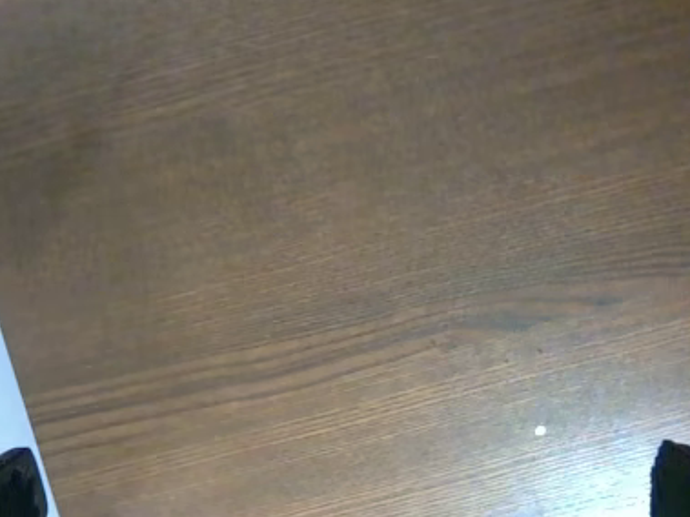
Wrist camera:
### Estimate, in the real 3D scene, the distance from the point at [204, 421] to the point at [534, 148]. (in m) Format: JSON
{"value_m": 0.249}

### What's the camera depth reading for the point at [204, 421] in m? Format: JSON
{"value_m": 0.331}

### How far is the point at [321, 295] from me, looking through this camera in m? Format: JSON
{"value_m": 0.340}

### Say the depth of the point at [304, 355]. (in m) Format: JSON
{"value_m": 0.336}

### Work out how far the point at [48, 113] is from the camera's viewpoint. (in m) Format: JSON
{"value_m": 0.348}

